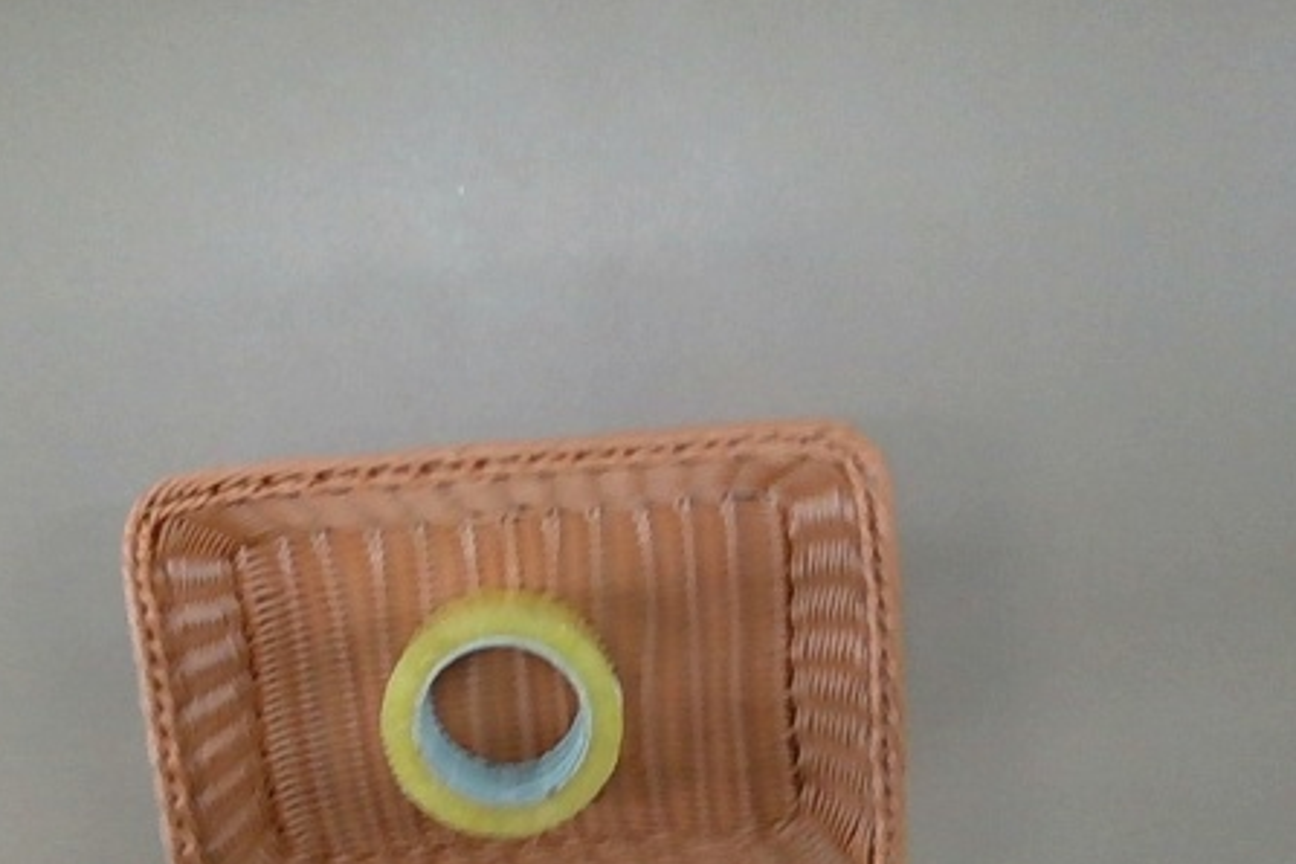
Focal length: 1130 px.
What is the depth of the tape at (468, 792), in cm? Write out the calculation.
Real size ≈ 11.8 cm
Opposite edges: (501, 592), (501, 836)
Size in the image = 836 - 592 = 244 px
Distance = focal length * real size / size in the image = 1130 * 11.8 / 244 = 54.6 cm
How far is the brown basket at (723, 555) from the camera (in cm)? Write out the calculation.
Real size ≈ 34.1 cm
Opposite edges: (152, 729), (901, 674)
Size in the image = sqrt((901 - 152)^2 + (729 - 674)^2) = 751 px
Distance = focal length * real size / size in the image = 1130 * 34.1 / 751 = 51.3 cm
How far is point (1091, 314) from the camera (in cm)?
53.9
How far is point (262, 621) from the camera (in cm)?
56.9
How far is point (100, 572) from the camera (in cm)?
57.3
